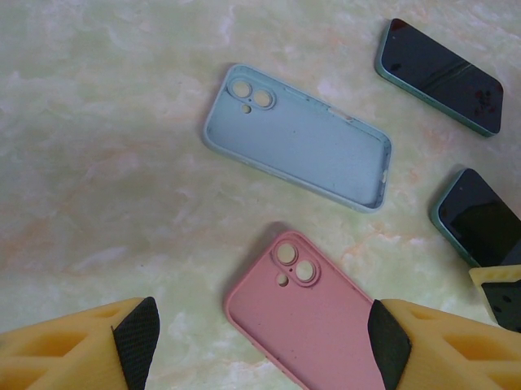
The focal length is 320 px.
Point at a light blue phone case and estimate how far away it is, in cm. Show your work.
Location: (301, 138)
Edge pixels: (214, 101), (387, 173)
Apparent span = √((387 - 214)² + (173 - 101)²) = 187 px
Real span ≈ 15.2 cm
Depth = focal length × real span / apparent span = 320 × 15.2 / 187 = 26.0 cm
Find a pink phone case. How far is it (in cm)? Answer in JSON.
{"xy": [309, 318], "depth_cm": 21.6}
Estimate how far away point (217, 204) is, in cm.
22.1
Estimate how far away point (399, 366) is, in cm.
7.7
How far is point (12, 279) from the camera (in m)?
0.176
